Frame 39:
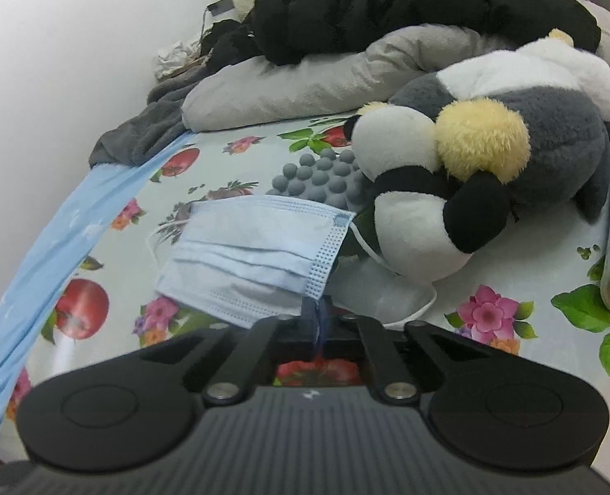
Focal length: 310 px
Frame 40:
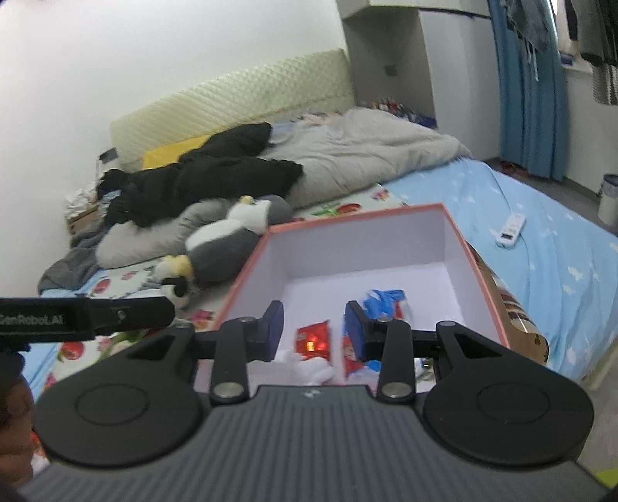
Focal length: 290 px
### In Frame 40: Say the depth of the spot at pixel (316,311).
about 18 inches

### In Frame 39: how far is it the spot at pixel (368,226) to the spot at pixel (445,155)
about 3 inches

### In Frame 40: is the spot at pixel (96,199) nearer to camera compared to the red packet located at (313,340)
nope

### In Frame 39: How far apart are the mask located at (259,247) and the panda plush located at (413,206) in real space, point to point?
about 4 inches

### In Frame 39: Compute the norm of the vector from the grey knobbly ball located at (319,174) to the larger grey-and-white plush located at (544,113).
about 6 inches

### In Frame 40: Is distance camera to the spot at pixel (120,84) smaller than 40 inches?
nope

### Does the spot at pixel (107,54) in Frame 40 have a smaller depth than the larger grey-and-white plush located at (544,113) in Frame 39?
nope

